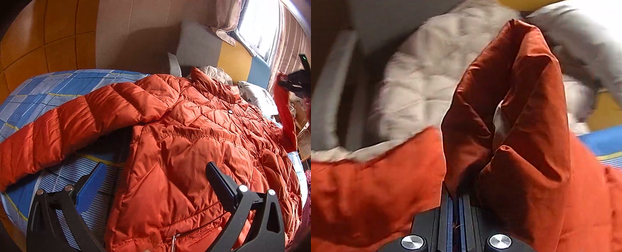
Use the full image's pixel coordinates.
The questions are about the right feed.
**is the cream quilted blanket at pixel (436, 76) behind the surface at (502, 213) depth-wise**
Yes.

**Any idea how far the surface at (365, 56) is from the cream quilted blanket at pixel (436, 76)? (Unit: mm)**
The distance is about 328mm.

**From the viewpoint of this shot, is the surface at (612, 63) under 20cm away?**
No.

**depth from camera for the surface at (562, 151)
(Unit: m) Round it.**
Roughly 0.10m.

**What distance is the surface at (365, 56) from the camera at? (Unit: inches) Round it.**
The depth is 32in.

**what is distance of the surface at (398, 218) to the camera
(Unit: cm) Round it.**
The surface at (398, 218) sits about 28cm away.

